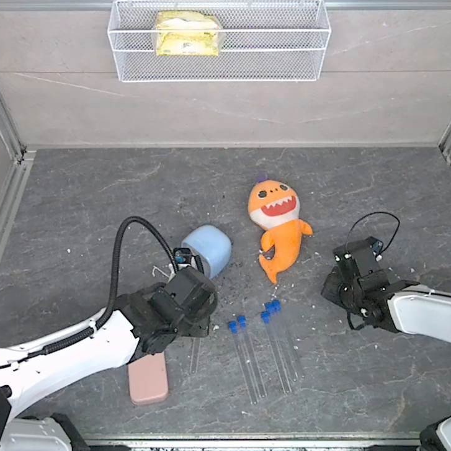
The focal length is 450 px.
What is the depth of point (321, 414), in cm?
81.3
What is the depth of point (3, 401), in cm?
42.6
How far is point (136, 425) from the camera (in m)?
0.802
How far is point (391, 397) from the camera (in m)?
0.832
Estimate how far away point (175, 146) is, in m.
1.255
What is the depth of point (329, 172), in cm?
118.3
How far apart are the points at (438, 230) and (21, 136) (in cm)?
110.3
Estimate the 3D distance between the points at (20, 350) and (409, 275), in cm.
81.3
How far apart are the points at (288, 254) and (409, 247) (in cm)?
29.3
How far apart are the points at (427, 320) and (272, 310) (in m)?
0.370
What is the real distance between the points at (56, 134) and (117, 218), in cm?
33.6
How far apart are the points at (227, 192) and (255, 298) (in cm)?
29.5
